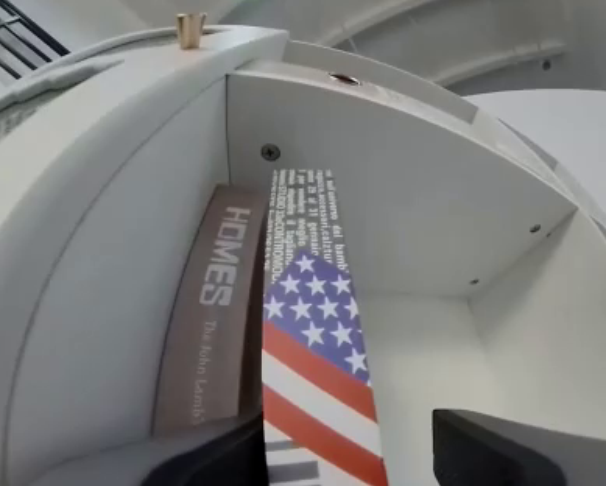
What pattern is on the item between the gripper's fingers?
Stars and stripes, like the US flag
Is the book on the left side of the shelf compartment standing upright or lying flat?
Standing upright
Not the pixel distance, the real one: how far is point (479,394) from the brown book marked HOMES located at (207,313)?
around 36.9 cm
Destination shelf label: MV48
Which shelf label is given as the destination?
MV48
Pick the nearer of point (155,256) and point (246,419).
point (246,419)
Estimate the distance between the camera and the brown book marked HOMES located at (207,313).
around 11.3 cm
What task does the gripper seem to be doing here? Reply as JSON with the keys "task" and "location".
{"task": "placing or removing a book", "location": "white shelf compartment"}
